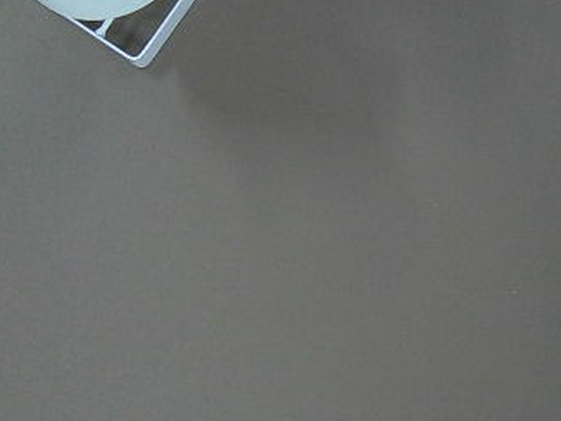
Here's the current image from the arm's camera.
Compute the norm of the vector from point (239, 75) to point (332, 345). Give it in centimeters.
15.4
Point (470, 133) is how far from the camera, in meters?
0.422
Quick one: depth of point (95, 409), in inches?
16.9
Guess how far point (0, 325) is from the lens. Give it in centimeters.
43.9
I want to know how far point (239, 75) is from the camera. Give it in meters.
0.440
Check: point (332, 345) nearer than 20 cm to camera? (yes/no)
No.
